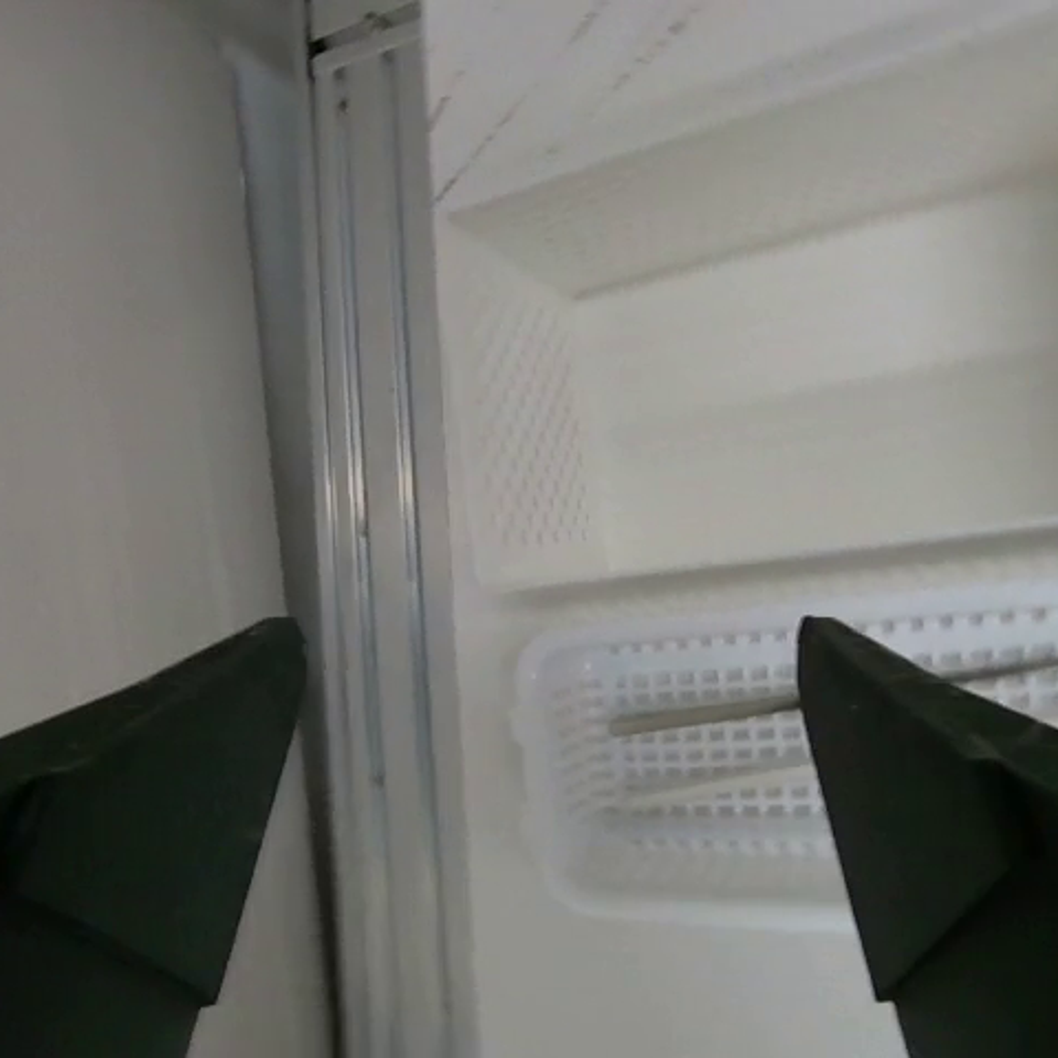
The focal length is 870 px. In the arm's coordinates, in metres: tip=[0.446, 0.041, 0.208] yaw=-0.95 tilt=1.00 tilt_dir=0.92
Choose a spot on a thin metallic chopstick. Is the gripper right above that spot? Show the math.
Thin metallic chopstick: at (743, 706)
Going straight down, the gripper lands at: (778, 604)
Error right in the picture ≈ -0.013 m
Error up in the picture ≈ -0.039 m
Picture right, in the arm's axes = (cos(yaw), sin(yaw)) = (cos(-0.95), sin(-0.95)) = (0.582, -0.813)
Picture up, in the arm's axes = (-sin(yaw), cos(yaw)) = (0.813, 0.582)
Move = error right × picture right + error up × picture up = -0.013 × (0.582, -0.813) + (-0.039) × (0.813, 0.582) = (-0.039, -0.012) m
New position = tip + move = (0.446, 0.041) + (-0.039, -0.012) = (0.407, 0.029) m
Length of the move = √((-0.039)² + (-0.012)²) = 0.041 m
Lined up (within 0.02 m)? 0.041 ≥ 0.02, so no
